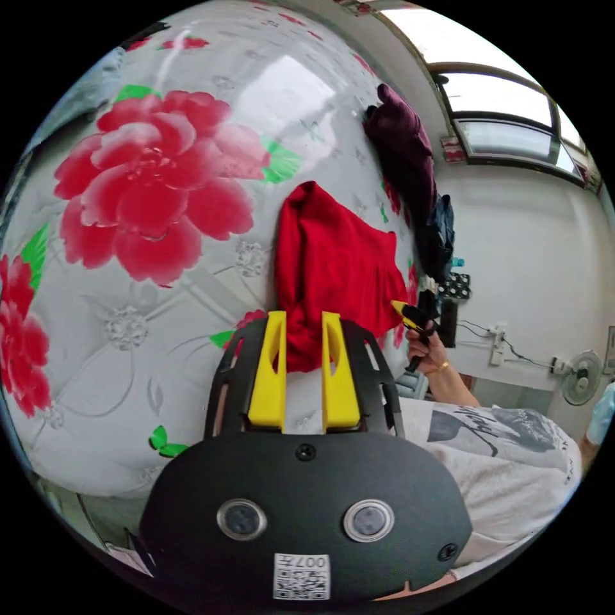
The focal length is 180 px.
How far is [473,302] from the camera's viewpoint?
1.139 meters

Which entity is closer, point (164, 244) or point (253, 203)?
point (164, 244)

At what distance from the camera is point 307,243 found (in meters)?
0.192

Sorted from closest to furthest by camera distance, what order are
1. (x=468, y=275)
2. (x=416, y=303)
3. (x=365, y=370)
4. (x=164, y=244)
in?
(x=365, y=370) < (x=164, y=244) < (x=416, y=303) < (x=468, y=275)

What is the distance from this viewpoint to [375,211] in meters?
0.349

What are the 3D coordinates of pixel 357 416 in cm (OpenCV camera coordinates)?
(1.8, 4.0, 6.2)

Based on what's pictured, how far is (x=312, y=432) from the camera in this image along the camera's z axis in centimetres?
25.5

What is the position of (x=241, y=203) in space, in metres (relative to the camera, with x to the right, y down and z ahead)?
(-0.065, -0.101, 0.143)

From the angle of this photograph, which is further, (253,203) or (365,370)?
(253,203)

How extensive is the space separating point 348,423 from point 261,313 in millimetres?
137

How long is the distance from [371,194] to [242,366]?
41.4 cm

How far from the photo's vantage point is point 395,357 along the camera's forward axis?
22.16 inches

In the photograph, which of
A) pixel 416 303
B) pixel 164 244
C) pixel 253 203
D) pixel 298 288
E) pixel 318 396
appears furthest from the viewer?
pixel 416 303

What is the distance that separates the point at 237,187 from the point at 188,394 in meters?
0.191

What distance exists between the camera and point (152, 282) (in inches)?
3.98

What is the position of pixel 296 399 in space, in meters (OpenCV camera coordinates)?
(-0.019, 0.114, 0.219)

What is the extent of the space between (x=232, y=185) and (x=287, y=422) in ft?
0.915

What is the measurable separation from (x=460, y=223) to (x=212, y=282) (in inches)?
77.39

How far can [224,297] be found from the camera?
0.146 meters

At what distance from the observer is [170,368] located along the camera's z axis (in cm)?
11.4

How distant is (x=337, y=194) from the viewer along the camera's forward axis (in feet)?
0.805

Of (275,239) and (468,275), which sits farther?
(468,275)

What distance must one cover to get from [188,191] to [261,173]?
0.260 feet
